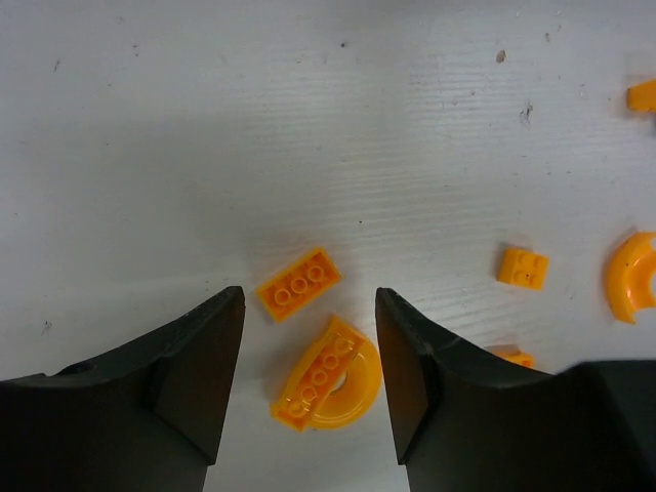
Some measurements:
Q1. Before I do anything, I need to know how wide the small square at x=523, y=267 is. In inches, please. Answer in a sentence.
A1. The breadth of the small square at x=523, y=267 is about 0.7 in.

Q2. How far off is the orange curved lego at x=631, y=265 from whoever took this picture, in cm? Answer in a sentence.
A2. The depth of the orange curved lego at x=631, y=265 is 18.6 cm.

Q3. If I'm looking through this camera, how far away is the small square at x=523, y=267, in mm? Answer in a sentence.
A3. In this image, the depth of the small square at x=523, y=267 is roughly 175 mm.

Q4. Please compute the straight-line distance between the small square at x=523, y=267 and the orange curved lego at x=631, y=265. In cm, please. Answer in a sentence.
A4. Going straight from the small square at x=523, y=267 to the orange curved lego at x=631, y=265 covers 5.9 cm.

